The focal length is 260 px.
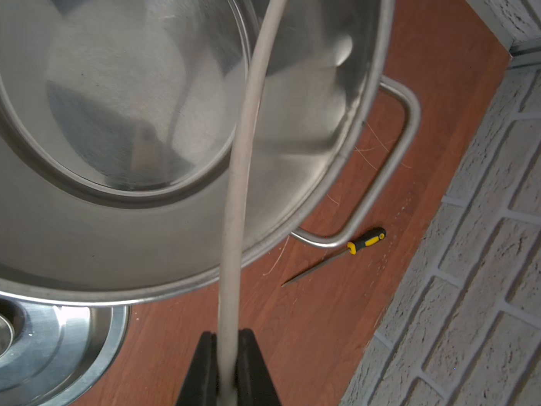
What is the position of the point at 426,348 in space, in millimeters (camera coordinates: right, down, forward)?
(245, 217, 461)

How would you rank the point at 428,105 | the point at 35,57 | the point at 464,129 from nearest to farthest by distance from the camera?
the point at 35,57 → the point at 428,105 → the point at 464,129

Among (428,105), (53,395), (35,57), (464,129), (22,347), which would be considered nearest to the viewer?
(35,57)

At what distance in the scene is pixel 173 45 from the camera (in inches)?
9.38

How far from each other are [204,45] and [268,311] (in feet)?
1.059

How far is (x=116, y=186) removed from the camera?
0.794ft

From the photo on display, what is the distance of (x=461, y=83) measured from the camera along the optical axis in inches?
16.98

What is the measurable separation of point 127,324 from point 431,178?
47.7 centimetres

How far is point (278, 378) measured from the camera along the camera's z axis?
41.4cm

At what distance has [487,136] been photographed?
0.496 m

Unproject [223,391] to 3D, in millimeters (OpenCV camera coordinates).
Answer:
(-14, 50, 73)

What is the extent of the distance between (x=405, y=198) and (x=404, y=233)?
0.177ft

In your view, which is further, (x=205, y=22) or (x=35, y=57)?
(x=205, y=22)

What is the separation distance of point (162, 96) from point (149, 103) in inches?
0.58

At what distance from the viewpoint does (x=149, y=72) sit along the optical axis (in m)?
0.235

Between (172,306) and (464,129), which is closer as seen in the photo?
(172,306)

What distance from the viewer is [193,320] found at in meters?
0.324

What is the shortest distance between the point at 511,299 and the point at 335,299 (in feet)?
0.731

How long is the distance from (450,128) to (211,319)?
442 millimetres

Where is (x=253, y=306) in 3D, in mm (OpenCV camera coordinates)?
(-27, 134, 361)

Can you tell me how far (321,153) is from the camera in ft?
0.506

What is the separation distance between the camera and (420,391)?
448 mm

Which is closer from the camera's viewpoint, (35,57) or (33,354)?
(35,57)
